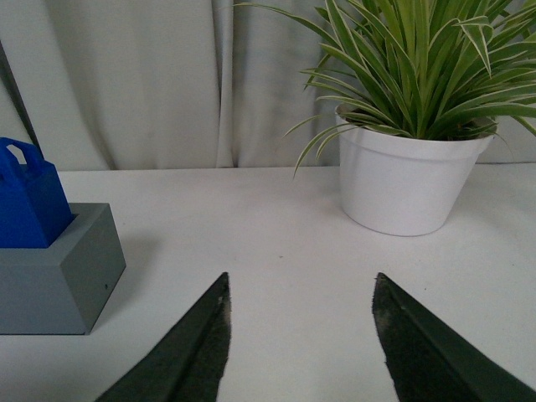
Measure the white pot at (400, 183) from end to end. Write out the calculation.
Actual size: about 14.1 cm
Endpoints: (340, 179), (462, 186)
Apparent size = sqrt((462 - 340)^2 + (186 - 179)^2) = 122 px
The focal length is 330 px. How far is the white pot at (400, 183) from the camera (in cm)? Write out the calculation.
Distance = focal length * actual size / apparent size = 330 * 14.1 / 122 = 38.1 cm
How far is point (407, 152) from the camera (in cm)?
33.4
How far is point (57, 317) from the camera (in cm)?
27.5
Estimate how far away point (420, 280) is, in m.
0.348
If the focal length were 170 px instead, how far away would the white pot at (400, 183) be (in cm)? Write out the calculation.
Distance = focal length * actual size / apparent size = 170 * 14.1 / 122 = 19.6 cm
